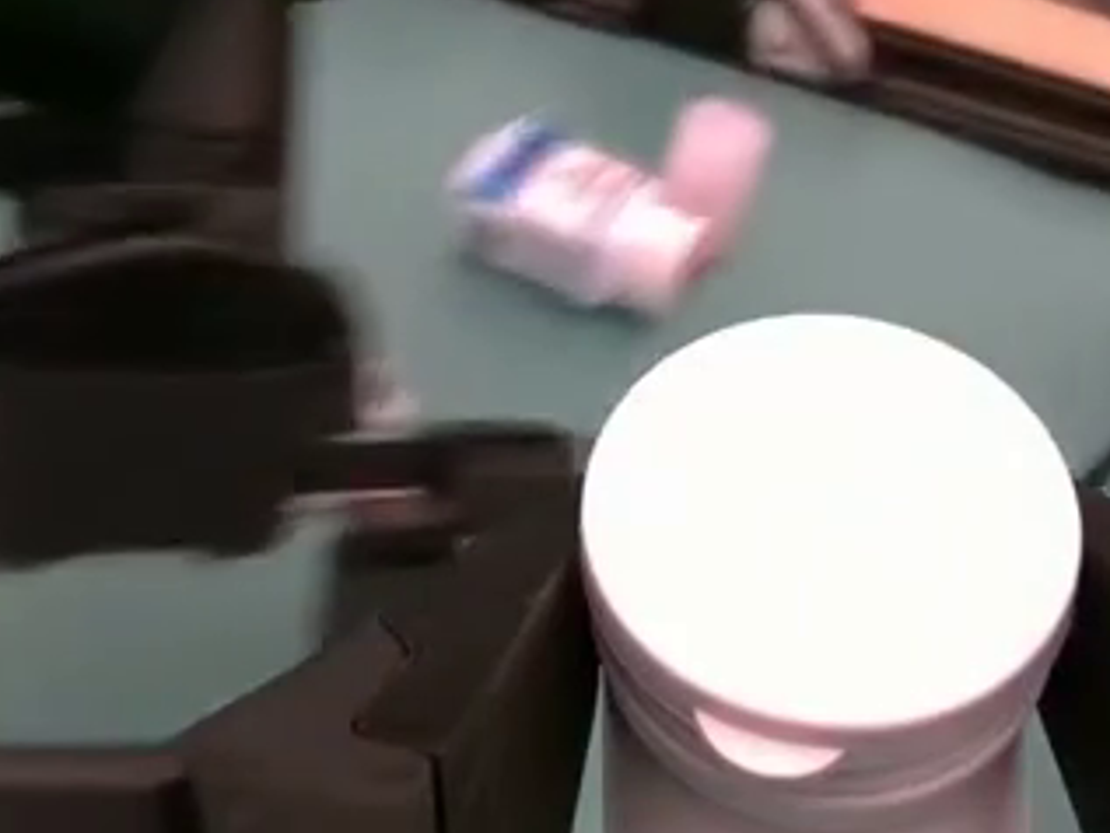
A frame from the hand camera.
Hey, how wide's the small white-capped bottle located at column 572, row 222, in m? approximately 0.052 meters
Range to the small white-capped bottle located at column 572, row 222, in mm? approximately 391 millimeters
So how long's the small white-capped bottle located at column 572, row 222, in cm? approximately 9.1 centimeters
